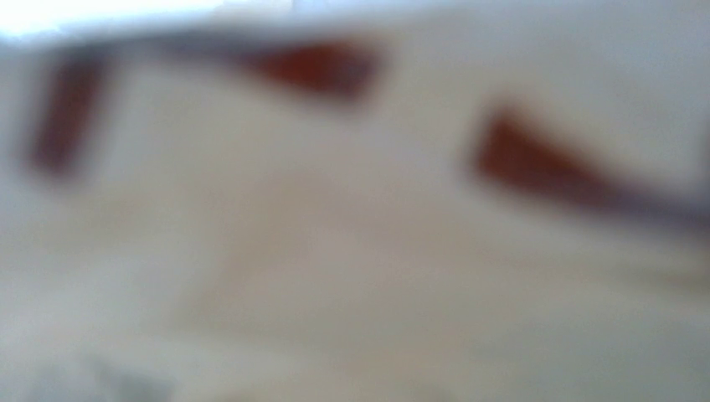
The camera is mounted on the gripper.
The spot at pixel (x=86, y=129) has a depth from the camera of 17 cm.
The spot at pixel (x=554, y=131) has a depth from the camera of 18 cm.
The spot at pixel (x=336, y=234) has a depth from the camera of 16 cm.
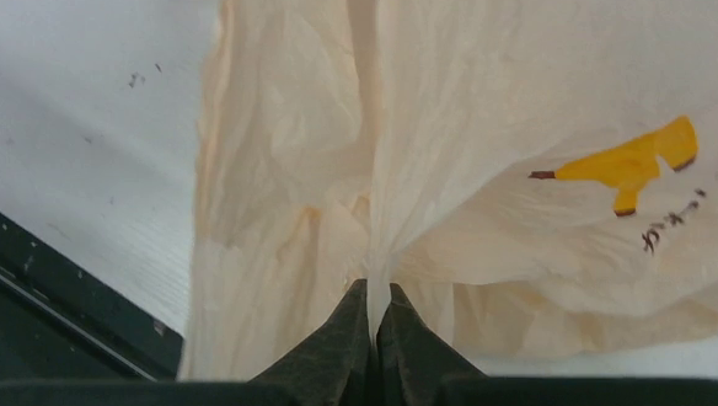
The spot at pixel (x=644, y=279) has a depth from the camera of 27 cm.
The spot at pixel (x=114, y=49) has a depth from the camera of 33 cm.
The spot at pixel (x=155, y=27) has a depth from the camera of 33 cm.
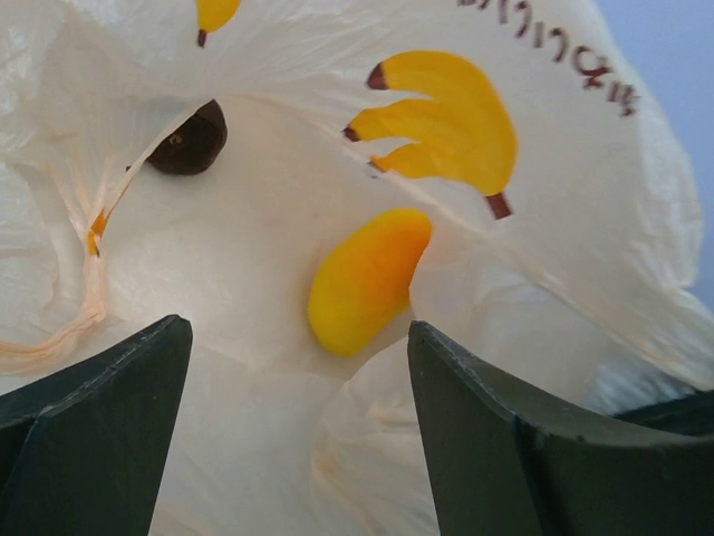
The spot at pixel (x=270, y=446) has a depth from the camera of 26 cm.
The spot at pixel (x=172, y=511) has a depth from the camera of 22 cm.
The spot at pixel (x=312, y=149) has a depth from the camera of 35 cm.
